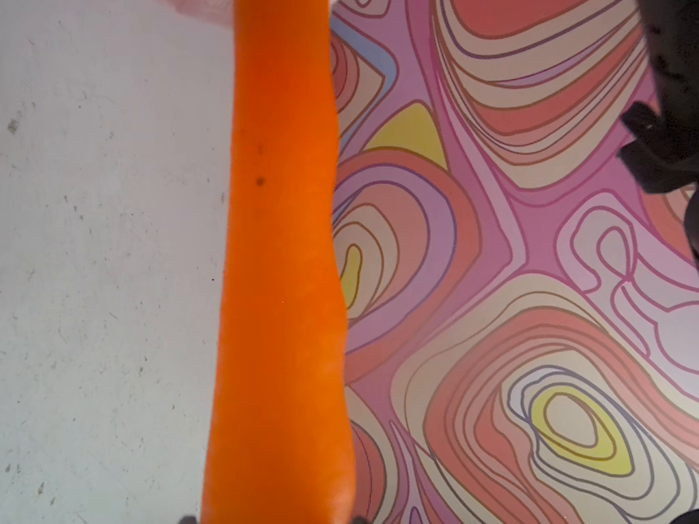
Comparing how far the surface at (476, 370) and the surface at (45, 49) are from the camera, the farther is the surface at (476, 370).
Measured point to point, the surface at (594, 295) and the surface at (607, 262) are four centimetres apart.
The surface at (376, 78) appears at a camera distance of sixty-seven centimetres.
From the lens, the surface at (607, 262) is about sixty-six centimetres away.
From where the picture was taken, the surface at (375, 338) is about seventy-one centimetres away.
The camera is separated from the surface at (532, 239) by sixty-six centimetres.
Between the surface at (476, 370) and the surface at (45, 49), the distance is sixty-five centimetres.
